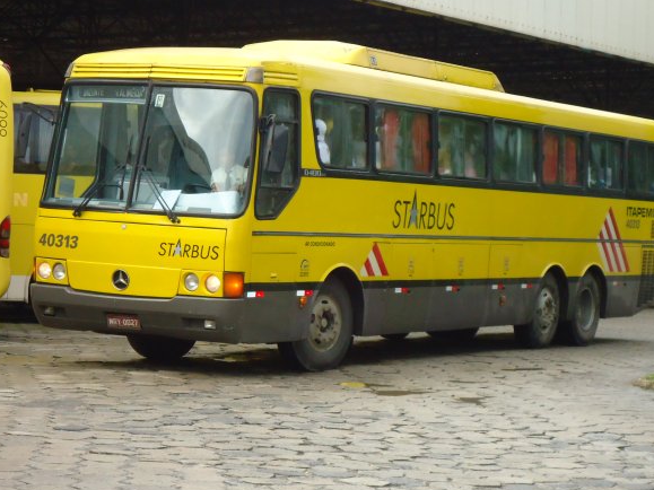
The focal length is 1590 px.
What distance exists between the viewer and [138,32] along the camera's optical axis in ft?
139

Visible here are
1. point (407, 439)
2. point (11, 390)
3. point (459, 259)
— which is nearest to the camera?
point (407, 439)

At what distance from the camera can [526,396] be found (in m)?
13.5

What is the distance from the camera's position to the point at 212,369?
585 inches

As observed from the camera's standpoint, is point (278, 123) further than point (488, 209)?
No

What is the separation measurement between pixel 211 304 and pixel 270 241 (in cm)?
89

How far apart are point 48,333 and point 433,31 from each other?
18883 millimetres

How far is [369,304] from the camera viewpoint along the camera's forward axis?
51.1 ft

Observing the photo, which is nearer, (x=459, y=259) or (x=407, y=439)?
(x=407, y=439)

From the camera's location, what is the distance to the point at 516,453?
33.0 feet

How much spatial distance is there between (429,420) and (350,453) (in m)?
1.96

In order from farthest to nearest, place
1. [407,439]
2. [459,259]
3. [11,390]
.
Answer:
[459,259]
[11,390]
[407,439]

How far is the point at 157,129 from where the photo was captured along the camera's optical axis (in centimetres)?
1413

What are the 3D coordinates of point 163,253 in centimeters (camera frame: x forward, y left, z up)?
(1374, 141, -7)

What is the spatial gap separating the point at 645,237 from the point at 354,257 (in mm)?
7884

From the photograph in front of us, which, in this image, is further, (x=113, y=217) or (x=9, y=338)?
(x=9, y=338)

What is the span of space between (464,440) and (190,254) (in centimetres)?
391

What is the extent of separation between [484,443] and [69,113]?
6091 mm

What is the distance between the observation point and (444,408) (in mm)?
12483

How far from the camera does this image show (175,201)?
45.4ft

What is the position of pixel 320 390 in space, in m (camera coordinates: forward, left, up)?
(13.39, 0.06, -1.22)

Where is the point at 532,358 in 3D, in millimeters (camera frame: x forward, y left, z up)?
(17955, -2319, -1281)

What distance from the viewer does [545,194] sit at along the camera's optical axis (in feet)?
63.4
